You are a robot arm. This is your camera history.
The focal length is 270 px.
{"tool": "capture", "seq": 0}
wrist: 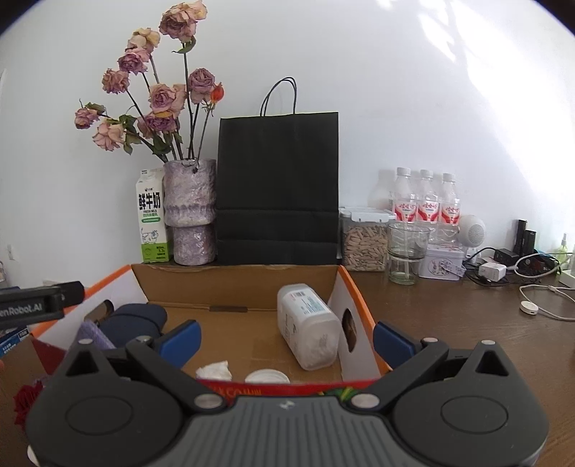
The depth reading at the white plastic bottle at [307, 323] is 25 cm.
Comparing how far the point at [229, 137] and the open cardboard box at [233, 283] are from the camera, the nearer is the open cardboard box at [233, 283].
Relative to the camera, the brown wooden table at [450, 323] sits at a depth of 34 cm.
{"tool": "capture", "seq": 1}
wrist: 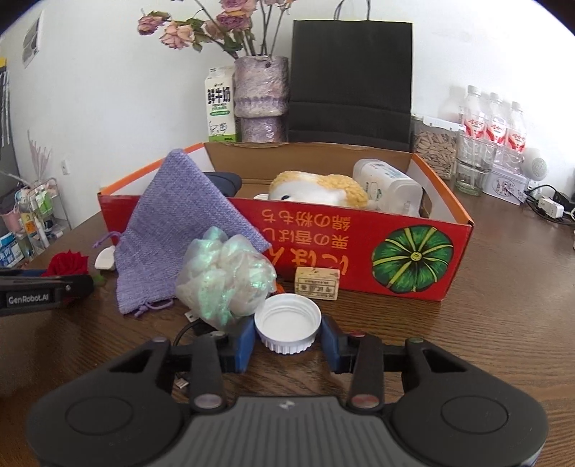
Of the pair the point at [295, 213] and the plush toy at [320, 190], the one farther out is the plush toy at [320, 190].
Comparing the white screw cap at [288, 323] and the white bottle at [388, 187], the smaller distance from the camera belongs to the white screw cap.
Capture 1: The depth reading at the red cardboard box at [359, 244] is 18 cm.
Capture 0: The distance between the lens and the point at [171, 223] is 56 cm.
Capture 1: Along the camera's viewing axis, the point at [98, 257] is 23 cm out.
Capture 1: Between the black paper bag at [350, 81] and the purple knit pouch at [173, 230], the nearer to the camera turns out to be the purple knit pouch.
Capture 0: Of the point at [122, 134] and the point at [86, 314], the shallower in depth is the point at [86, 314].
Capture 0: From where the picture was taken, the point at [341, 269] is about 36 cm away.
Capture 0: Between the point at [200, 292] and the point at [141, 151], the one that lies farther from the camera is the point at [141, 151].
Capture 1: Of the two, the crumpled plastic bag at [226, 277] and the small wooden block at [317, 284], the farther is the small wooden block.
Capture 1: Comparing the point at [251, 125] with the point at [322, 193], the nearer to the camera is the point at [322, 193].
